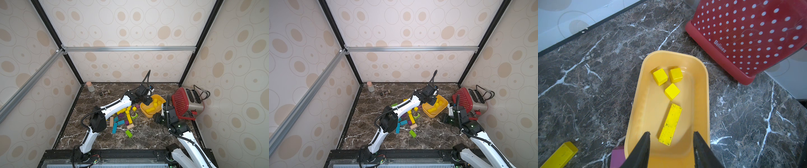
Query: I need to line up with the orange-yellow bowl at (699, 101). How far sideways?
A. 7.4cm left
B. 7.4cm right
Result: B
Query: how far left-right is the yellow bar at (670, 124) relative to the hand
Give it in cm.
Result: 0.3cm left
